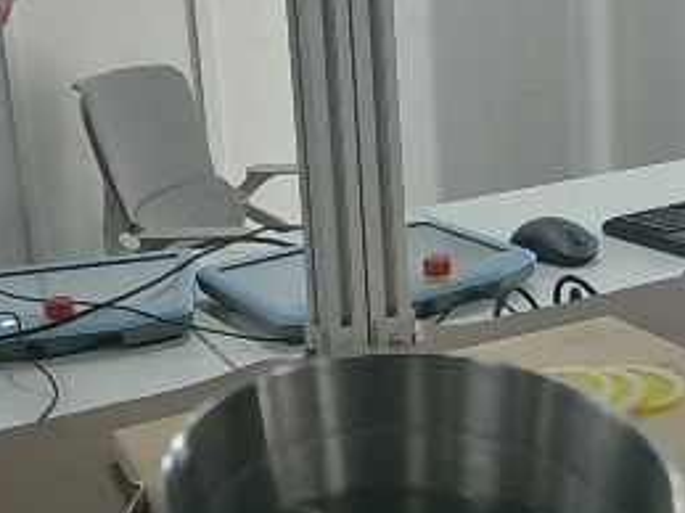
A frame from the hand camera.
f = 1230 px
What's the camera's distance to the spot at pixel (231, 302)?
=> 1.205 m
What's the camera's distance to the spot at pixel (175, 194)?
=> 2.328 m
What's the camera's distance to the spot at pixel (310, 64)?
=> 0.730 m
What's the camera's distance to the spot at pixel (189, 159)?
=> 2.411 m
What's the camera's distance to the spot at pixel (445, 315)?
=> 1.153 m
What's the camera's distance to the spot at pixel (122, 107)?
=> 2.240 m
